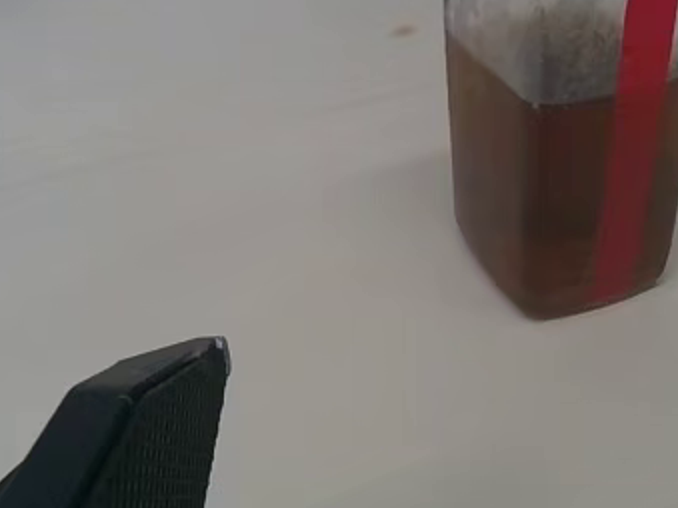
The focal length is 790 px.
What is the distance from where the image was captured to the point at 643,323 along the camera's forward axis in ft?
0.629

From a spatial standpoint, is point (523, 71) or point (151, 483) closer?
point (151, 483)

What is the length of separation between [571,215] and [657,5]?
0.050m

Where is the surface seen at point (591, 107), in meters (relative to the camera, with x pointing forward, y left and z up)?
(0.166, -0.054, 0.032)

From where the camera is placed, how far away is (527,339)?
0.636ft

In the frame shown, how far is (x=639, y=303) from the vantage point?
0.198 metres

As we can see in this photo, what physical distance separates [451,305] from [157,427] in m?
0.136

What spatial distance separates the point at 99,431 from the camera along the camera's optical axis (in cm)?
7.3

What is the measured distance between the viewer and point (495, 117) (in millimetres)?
181

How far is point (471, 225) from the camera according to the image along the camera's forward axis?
0.702 feet

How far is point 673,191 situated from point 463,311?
0.200 feet

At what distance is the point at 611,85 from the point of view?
0.164 m

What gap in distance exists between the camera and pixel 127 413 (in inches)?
2.98

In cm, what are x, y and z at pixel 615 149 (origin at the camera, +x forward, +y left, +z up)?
(17.2, -6.2, 2.4)

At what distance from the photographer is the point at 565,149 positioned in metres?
0.171

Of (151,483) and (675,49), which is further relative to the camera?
(675,49)

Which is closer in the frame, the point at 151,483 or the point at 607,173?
the point at 151,483

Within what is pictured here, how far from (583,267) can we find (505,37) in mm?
60

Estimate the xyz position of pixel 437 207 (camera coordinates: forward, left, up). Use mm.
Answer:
(243, -30, 14)

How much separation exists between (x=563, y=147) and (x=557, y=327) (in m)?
0.049

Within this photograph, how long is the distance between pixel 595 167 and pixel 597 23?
1.31 inches
